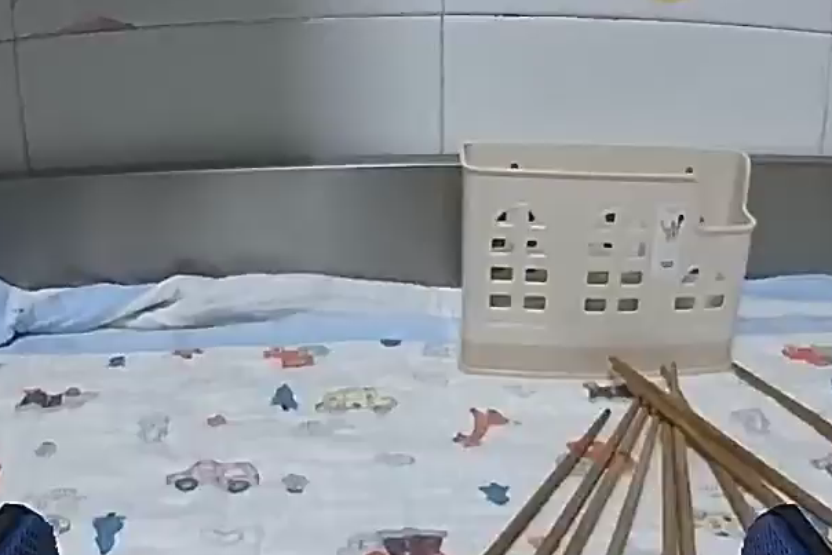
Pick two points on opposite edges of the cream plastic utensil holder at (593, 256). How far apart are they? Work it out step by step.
Actual size ≈ 15.5 cm
Edge pixels: (604, 375), (608, 147)
Apparent size = √((608 − 604)² + (375 − 147)²) = 228 px
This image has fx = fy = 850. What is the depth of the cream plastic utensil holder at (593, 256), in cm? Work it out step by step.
Distance from the camera = focal length × actual size ÷ apparent size = 850 × 15.5 ÷ 228 = 57.8 cm
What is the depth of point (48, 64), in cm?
60.6
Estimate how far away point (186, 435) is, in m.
0.496
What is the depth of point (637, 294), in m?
0.537
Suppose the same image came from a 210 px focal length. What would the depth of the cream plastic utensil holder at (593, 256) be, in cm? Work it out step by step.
Distance from the camera = focal length × actual size ÷ apparent size = 210 × 15.5 ÷ 228 = 14.3 cm
